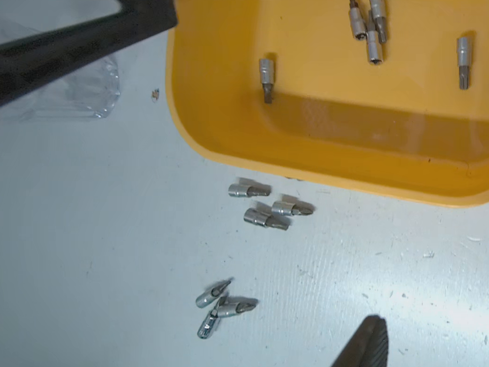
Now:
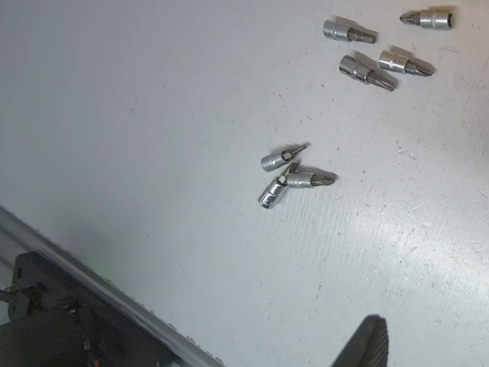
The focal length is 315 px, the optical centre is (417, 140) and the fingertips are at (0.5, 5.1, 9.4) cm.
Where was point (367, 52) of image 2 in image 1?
[265, 202]
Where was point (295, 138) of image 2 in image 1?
[222, 275]
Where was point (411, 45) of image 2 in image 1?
[296, 192]
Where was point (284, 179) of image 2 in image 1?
[215, 312]
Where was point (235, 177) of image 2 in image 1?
[179, 314]
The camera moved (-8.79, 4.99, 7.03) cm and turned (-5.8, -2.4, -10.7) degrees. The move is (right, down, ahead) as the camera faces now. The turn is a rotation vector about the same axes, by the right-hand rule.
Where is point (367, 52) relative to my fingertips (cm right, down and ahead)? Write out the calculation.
Match in image 1: (265, 202)
Lens distortion: small
Without the rotation = (265, 202) rotated by (5.8, 2.4, 10.7) degrees = (277, 142)
Parallax in x = 277 - 367 = -90 px
Pixels from centre = 277 - 417 = -140 px
Depth = (focal length × move right - pixels from centre × move ahead) / parallax = (315 × (-8.79) - (-140) × 7.03) / (-90) = (-2768.85 - (-984.2)) / (-90) = -1784.65 / (-90) = 19.8 cm
Right of the camera ≈ -3.2 cm
Down from the camera ≈ -5.1 cm
Offset = (right, down, depth) - fingertips = (-3.2, -5.1, 19.8) - (0.5, 5.1, 9.4) = (-3.7, -10.2, 10.4) cm
Is that point where the fingertips would close? no
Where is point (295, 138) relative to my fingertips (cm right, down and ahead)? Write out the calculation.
Match in image 1: (222, 275)
Lens distortion: small
Without the rotation = (222, 275) rotated by (5.8, 2.4, 10.7) degrees = (228, 201)
Parallax in x = 228 - 295 = -67 px
Pixels from centre = 228 - 417 = -189 px
Depth = (focal length × move right - pixels from centre × move ahead) / parallax = (315 × (-8.79) - (-189) × 7.03) / (-67) = (-2768.85 - (-1328.67)) / (-67) = -1440.18 / (-67) = 21.5 cm
Right of the camera = (x - centre x) × depth / focal length = (295 - 417) × 21.5 / 315 = -8.3 cm
Down from the camera = (y - centre y) × depth / focal length = (138 - 140) × 21.5 / 315 = -0.1 cm
Offset = (right, down, depth) - fingertips = (-8.3, -0.1, 21.5) - (0.5, 5.1, 9.4) = (-8.8, -5.2, 12.1) cm
Is that point where the fingertips would close? no
